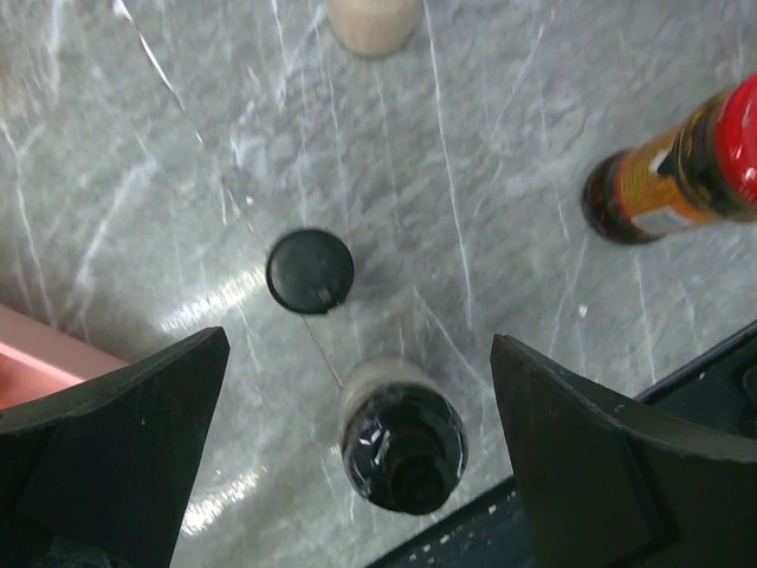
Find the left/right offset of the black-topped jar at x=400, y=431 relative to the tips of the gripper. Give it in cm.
right 1.6 cm
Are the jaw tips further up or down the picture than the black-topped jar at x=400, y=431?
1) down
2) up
2
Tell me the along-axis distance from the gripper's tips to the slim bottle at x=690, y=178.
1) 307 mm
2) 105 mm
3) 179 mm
2
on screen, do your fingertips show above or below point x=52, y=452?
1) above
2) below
1
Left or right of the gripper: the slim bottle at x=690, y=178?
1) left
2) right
2
